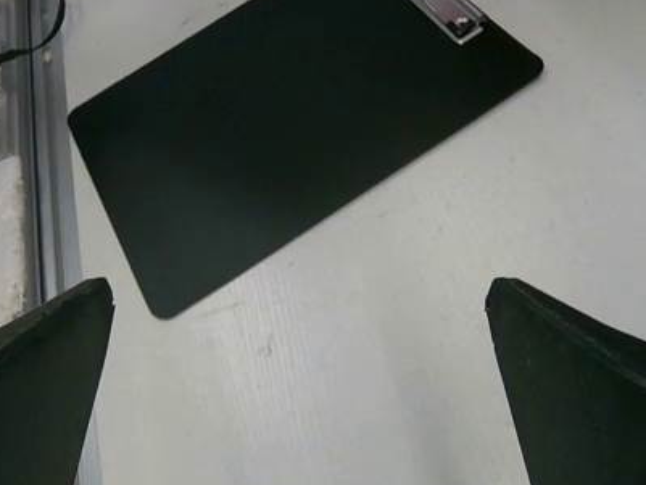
Question: Project the fingertip-to-clipboard @ (x=310, y=94) vector onto the approach axis: how long is it (cm)? Just the number.
Answer: 28

